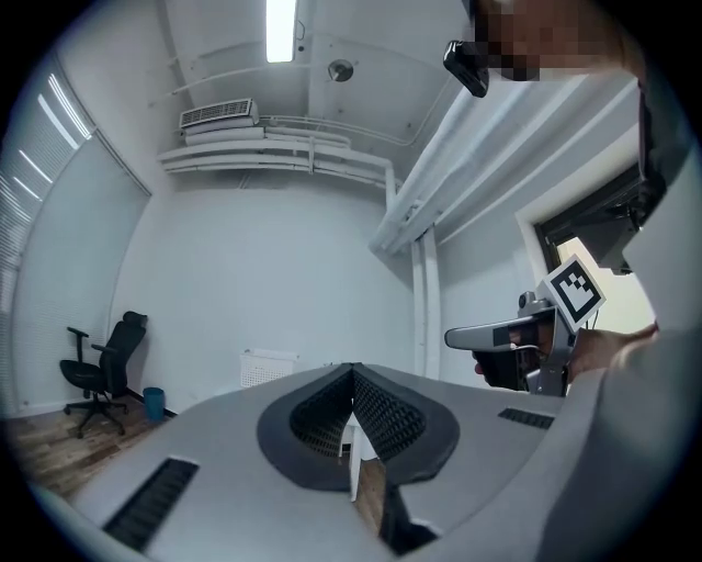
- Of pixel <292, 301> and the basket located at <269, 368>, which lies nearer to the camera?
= basket located at <269, 368>
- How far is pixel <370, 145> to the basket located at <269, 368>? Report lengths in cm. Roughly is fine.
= 243
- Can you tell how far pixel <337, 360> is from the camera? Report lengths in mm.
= 1346
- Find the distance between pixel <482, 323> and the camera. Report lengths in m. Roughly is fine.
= 0.92
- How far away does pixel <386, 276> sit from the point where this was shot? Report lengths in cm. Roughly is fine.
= 167
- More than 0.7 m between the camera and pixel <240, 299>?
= yes
